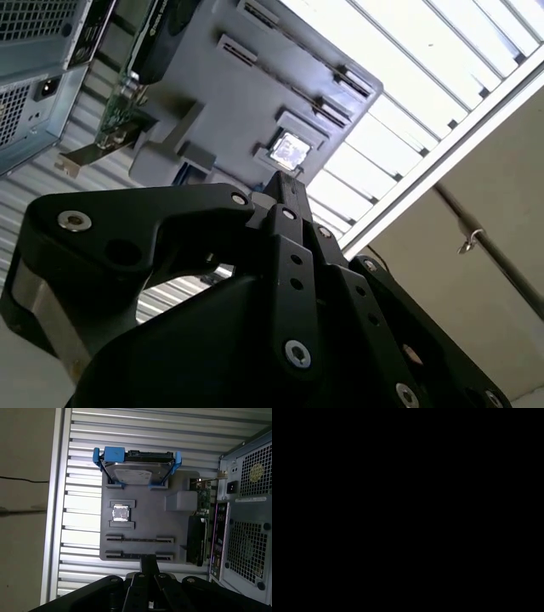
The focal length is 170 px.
[INFO] distance camera to the spot at pixel (260, 434) (inches): 10.0
[INFO] the flat grey plastic tray @ (144, 523) camera depth (inches): 14.6
[INFO] shallower of the spot at pixel (32, 518) and the spot at pixel (177, 439): spot at pixel (177, 439)
[INFO] the spot at pixel (262, 423) range from camera (inches): 14.8
